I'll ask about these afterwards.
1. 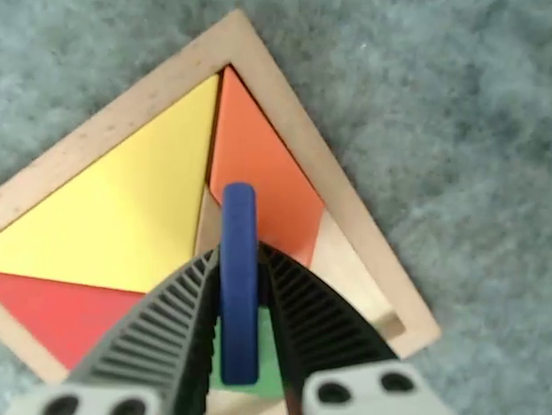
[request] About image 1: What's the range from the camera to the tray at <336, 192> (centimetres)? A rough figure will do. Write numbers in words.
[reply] twelve centimetres
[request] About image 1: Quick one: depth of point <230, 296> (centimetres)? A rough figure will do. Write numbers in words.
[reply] ten centimetres
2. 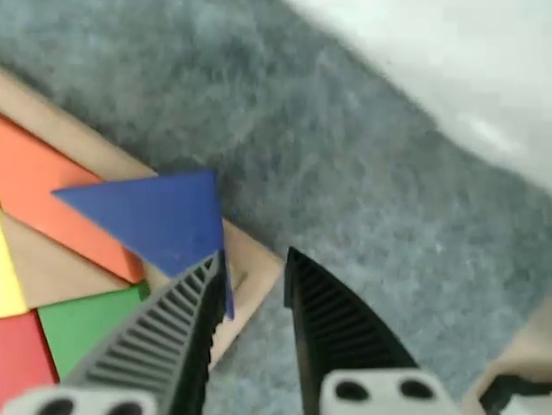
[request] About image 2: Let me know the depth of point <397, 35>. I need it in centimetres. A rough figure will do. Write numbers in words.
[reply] thirteen centimetres
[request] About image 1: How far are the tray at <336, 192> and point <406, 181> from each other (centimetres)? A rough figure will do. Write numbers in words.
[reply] two centimetres
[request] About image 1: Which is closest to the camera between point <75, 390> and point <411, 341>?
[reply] point <75, 390>
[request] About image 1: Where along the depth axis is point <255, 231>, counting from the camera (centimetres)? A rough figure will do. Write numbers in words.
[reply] eleven centimetres
